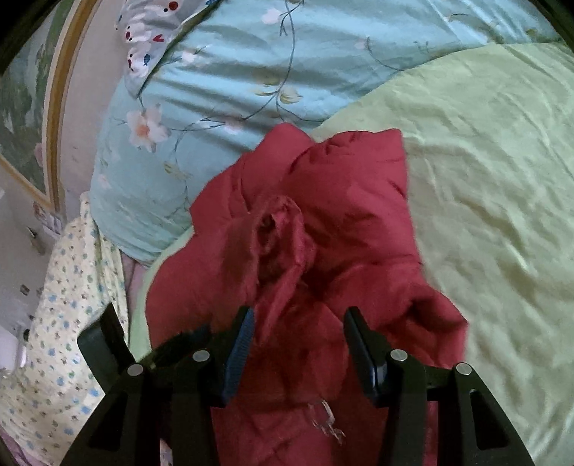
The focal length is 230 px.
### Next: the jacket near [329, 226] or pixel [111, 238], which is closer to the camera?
Between the jacket near [329, 226] and pixel [111, 238], the lens is nearest to the jacket near [329, 226].

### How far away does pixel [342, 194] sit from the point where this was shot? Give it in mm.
Pixel [342, 194] is at a depth of 172 mm.

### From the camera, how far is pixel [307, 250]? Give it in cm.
The camera is separated from pixel [307, 250] by 18 cm.

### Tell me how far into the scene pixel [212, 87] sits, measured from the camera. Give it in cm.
The distance between the lens and pixel [212, 87] is 30 cm.

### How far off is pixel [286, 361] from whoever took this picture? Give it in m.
The camera is separated from pixel [286, 361] by 0.19 m.

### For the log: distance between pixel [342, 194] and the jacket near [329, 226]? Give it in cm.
The distance from pixel [342, 194] to the jacket near [329, 226] is 3 cm.

